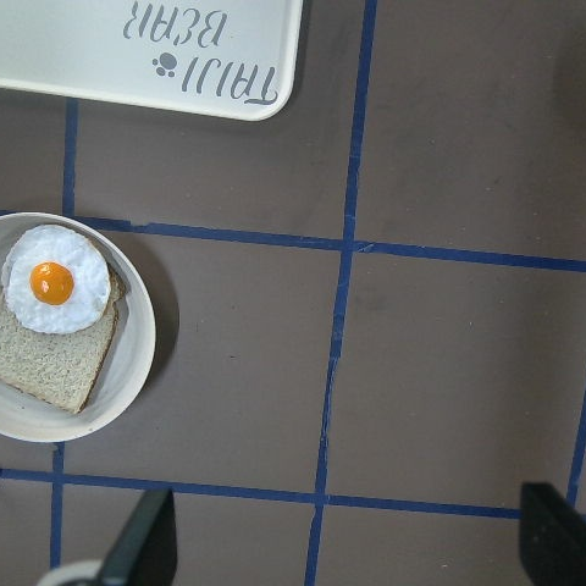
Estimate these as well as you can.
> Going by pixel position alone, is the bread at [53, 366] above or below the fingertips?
Above
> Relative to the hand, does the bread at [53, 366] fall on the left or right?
Left
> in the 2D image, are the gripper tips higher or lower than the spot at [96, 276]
Lower
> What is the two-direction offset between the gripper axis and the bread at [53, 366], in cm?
Left 23 cm, then down 4 cm
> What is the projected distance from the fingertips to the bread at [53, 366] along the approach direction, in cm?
33 cm
